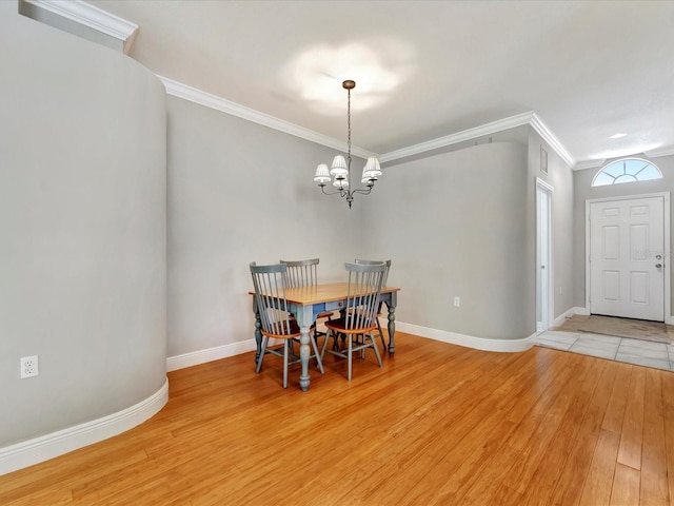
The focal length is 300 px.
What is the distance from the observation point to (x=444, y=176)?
403 cm

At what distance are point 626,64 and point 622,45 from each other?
1.11 ft

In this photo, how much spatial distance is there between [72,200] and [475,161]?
154 inches

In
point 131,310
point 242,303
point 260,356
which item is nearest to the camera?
point 131,310

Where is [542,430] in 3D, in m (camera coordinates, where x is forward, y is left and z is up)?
(2.00, -1.36, -1.17)

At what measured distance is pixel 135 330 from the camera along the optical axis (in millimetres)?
2086

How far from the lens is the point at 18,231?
5.49 ft

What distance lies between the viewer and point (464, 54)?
8.25ft

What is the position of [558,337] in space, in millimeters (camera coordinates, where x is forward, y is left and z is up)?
(4082, -2985, -1141)

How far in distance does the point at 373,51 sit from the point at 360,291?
206 centimetres

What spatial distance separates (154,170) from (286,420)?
80.5 inches

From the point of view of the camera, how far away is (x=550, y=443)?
1869 mm

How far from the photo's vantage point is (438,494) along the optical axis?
4.81 ft

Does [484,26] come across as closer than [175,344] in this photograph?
Yes

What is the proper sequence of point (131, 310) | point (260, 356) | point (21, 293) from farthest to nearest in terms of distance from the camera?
point (260, 356)
point (131, 310)
point (21, 293)

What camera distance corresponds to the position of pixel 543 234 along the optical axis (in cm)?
450

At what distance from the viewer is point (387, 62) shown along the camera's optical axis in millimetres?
2633

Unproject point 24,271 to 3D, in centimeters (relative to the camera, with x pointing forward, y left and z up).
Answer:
(169, 174, -10)

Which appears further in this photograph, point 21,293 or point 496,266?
point 496,266

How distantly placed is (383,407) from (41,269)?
2381 mm

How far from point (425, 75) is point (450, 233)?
1.93 m

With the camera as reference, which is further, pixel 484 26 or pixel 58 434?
pixel 484 26

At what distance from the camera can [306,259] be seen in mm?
4129
